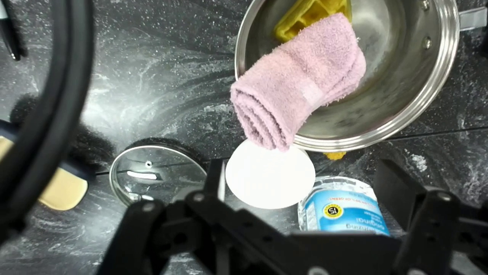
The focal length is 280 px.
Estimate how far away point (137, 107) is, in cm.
38.7
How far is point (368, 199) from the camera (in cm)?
38.4
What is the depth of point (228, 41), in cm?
32.9
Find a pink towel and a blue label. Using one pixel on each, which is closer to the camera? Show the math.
Pink towel: pixel (309, 73), depth ~ 24.7 cm
Blue label: pixel (341, 210), depth ~ 36.1 cm
Comparison: 24.7 < 36.1
Answer: pink towel
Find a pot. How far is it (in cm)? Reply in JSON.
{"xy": [407, 29], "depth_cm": 28.8}
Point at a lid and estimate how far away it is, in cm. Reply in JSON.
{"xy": [154, 170], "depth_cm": 44.6}
